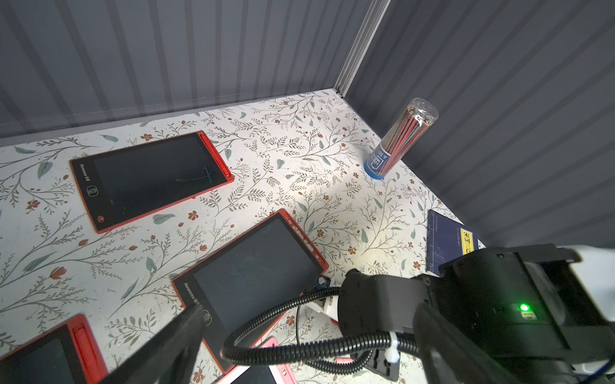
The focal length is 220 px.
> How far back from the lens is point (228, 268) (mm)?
354
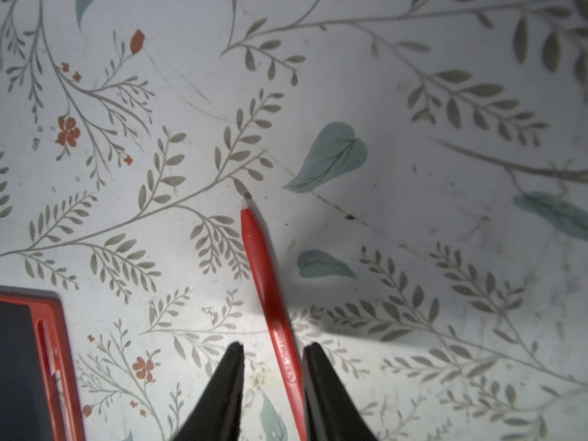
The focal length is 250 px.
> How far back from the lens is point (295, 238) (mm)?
101
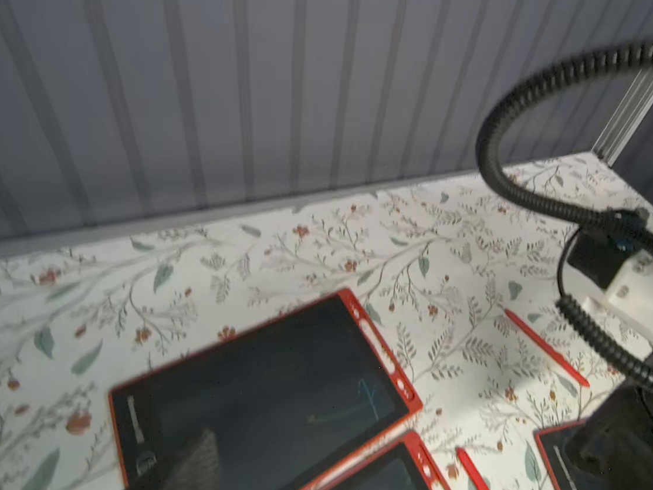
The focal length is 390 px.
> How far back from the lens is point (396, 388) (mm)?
374
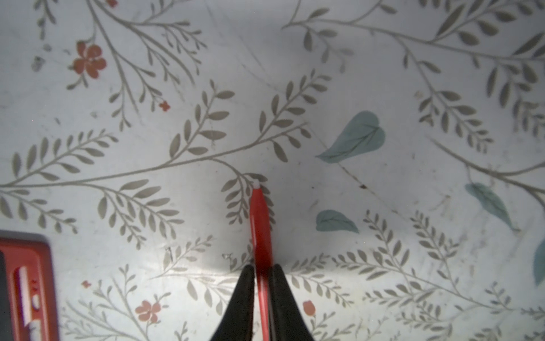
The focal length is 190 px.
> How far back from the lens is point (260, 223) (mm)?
90
